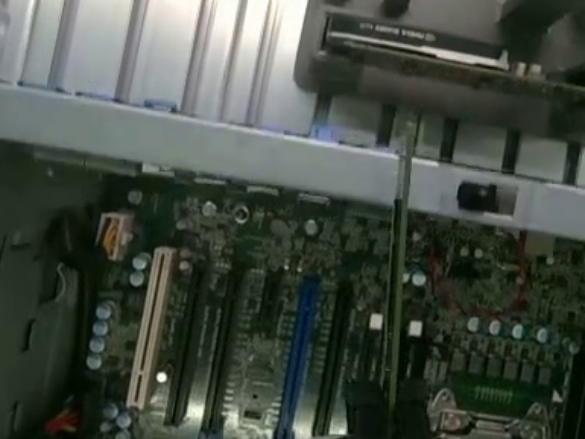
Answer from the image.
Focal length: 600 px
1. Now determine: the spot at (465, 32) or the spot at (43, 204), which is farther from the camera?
The spot at (465, 32).
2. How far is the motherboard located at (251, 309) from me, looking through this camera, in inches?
Roughly 13.7 in.
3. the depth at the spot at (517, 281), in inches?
Roughly 13.5 in.
